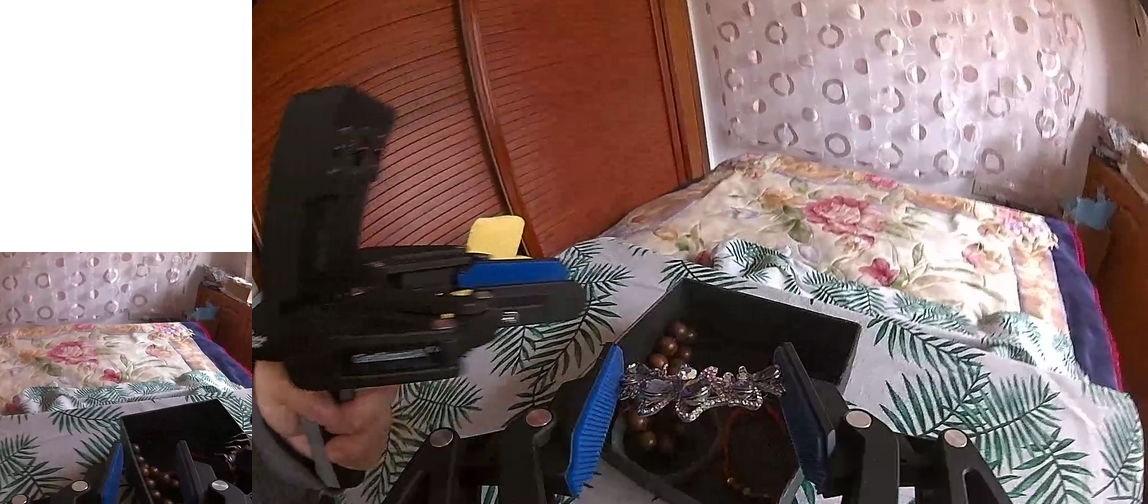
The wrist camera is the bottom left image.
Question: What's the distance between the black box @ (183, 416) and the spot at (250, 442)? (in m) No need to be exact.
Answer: 0.1

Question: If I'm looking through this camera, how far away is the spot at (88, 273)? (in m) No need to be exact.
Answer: 1.7

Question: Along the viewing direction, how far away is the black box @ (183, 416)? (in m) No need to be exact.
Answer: 0.2

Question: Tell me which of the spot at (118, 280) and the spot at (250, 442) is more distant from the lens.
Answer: spot at (118, 280)

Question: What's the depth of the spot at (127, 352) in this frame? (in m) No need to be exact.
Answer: 1.1

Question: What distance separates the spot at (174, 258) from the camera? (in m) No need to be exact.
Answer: 1.8

